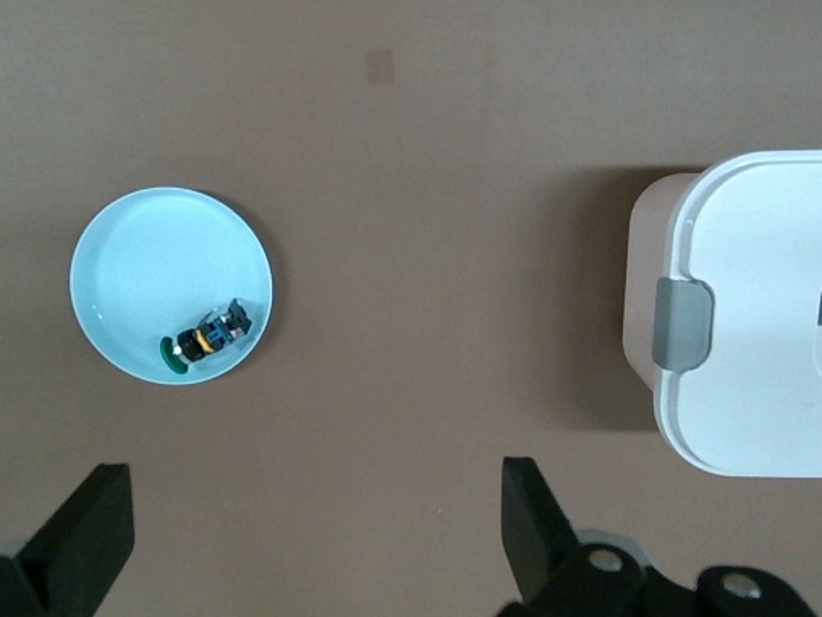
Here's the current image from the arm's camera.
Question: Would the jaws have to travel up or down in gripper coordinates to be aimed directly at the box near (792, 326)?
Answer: down

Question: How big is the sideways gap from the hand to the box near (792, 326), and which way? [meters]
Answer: right 0.313

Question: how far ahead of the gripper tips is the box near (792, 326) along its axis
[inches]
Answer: 10.7

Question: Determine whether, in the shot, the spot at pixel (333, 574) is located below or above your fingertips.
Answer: below

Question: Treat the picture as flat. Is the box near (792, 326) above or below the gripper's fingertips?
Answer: above

